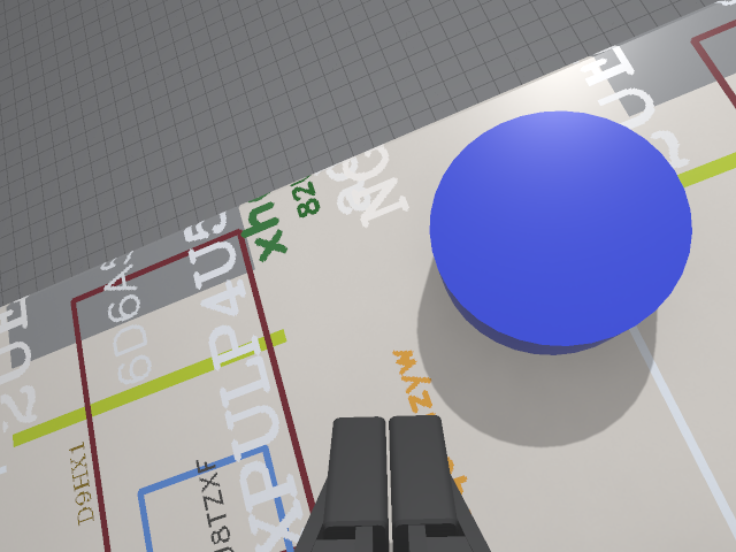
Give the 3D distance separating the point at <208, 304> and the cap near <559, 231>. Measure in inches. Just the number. 3.8
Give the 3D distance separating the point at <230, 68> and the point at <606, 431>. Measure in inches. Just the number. 43.1
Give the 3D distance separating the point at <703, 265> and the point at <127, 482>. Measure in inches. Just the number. 6.2
